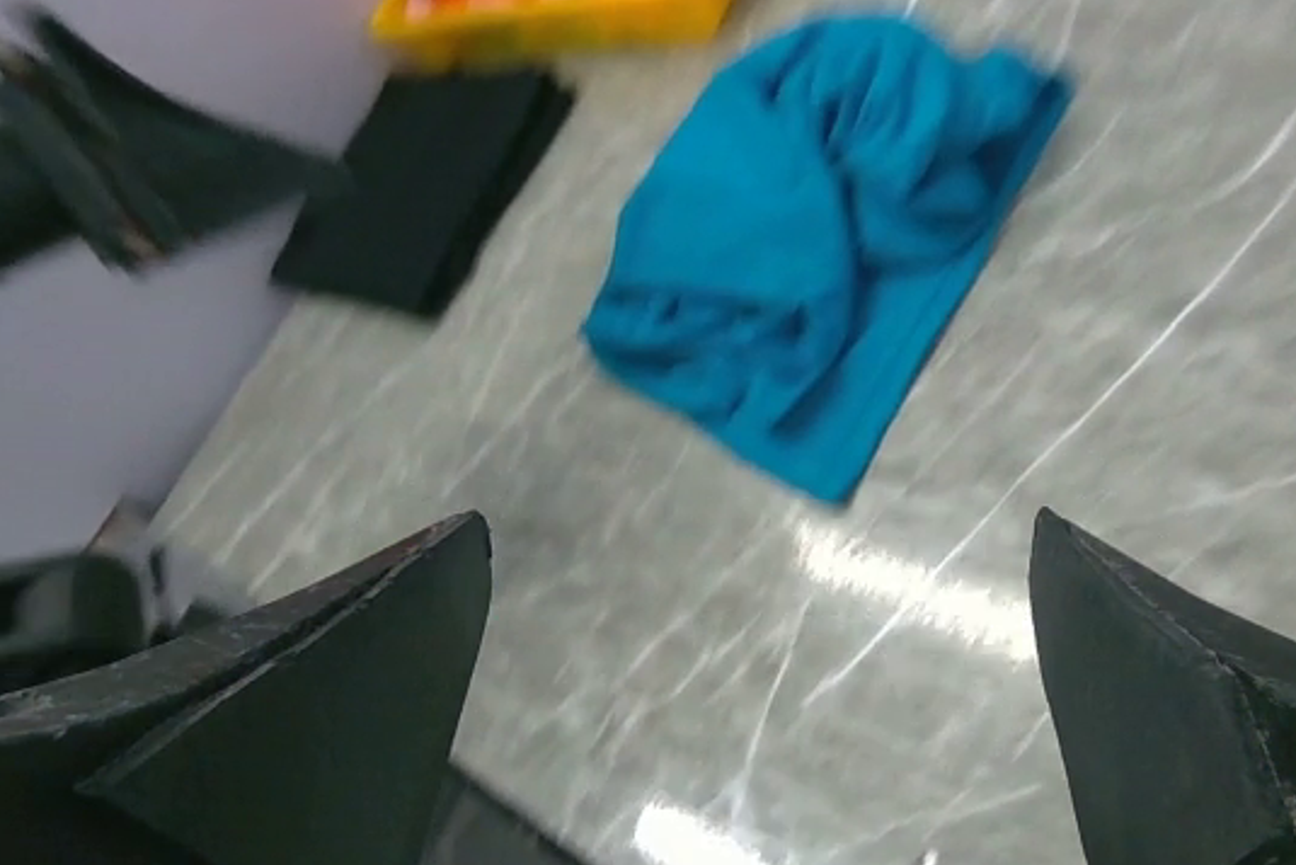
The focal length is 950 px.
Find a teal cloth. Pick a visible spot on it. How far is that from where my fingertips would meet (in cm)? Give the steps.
Where the fingertips would meet: at (756, 536), depth ≈ 14.9 cm
Teal cloth: at (805, 238), depth ≈ 48.5 cm
Forward = object depth − fingertip depth = 48.5 − 14.9 = 33.6 cm
Right of the fingertips ≈ 1.3 cm
Down from the fingertips ≈ -11.0 cm
Distance = √(forward² + right² + down²) = √(33.6² + 1.3² + (-11.0)²) = 35.4 cm
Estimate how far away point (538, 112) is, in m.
0.709
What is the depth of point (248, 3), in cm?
76.5
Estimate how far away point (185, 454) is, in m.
0.802
